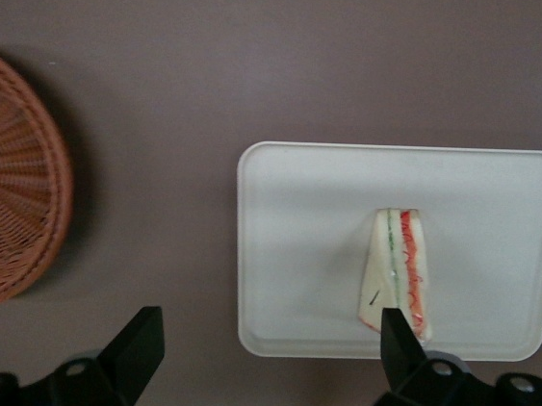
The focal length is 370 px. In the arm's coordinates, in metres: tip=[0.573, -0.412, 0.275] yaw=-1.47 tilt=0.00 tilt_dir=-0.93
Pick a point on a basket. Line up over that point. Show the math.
Basket: at (32, 170)
Where the gripper would land: (290, 199)
Gap right in the image ≈ -0.284 m
Gap up in the image ≈ 0.039 m
Image right, in the arm's axes = (cos(yaw), sin(yaw)) = (cos(-1.47), sin(-1.47)) = (0.101, -0.995)
Image up, in the arm's axes = (-sin(yaw), cos(yaw)) = (0.995, 0.101)
Move = gap right × image right + gap up × image up = -0.284 × (0.101, -0.995) + 0.039 × (0.995, 0.101) = (0.010, 0.287) m
Goal = tip + move = (0.573, -0.412) + (0.010, 0.287) = (0.583, -0.125) m
Length of the move = √(0.010² + 0.287²) = 0.287 m
Lined up to begin with (within 0.02 m)? 0.287 ≥ 0.02, so no
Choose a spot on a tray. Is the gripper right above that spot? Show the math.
Tray: at (491, 204)
Where the gripper would land: (290, 199)
Gap right in the image ≈ 0.234 m
Gap up in the image ≈ -0.010 m
Image right, in the arm's axes = (cos(yaw), sin(yaw)) = (cos(-1.47), sin(-1.47)) = (0.101, -0.995)
Image up, in the arm's axes = (-sin(yaw), cos(yaw)) = (0.995, 0.101)
Move = gap right × image right + gap up × image up = 0.234 × (0.101, -0.995) + (-0.010) × (0.995, 0.101) = (0.014, -0.234) m
Goal = tip + move = (0.573, -0.412) + (0.014, -0.234) = (0.587, -0.646) m
Length of the move = √(0.014² + (-0.234)²) = 0.234 m
Lined up (within 0.02 m)? 0.234 ≥ 0.02, so no
